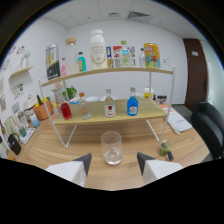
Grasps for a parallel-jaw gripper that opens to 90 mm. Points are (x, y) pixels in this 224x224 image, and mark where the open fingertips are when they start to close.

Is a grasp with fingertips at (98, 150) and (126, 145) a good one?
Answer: Yes

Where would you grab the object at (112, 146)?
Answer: [[98, 145], [124, 142]]

